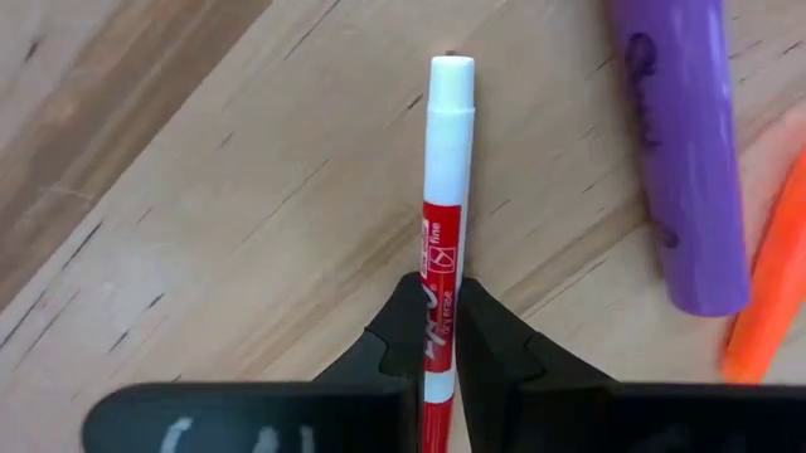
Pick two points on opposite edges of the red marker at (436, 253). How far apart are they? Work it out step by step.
True span ≈ 1.0 cm
Edge pixels: (421, 252), (463, 255)
Span in the image = √((463 - 421)² + (255 - 252)²) = 42 px
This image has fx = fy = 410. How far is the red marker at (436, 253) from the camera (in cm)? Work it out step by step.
Depth = focal length · true span / span in the image = 410 · 1.0 / 42 = 9.8 cm
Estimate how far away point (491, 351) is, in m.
0.07
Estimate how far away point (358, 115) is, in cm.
8.9
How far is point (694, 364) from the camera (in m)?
0.12
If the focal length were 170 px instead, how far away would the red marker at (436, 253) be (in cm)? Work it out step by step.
Depth = focal length · true span / span in the image = 170 · 1.0 / 42 = 4.0 cm
